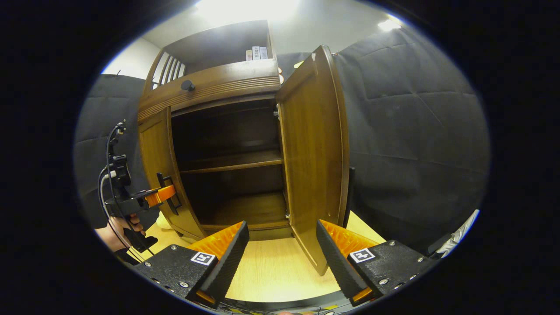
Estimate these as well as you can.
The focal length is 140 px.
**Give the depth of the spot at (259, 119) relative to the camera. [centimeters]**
61.3cm.

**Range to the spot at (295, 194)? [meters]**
0.335m.

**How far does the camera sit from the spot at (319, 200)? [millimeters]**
199mm.

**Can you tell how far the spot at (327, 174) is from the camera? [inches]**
6.4in.

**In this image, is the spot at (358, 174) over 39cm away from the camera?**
Yes.

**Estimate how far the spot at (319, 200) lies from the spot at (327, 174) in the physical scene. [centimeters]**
6.1cm.

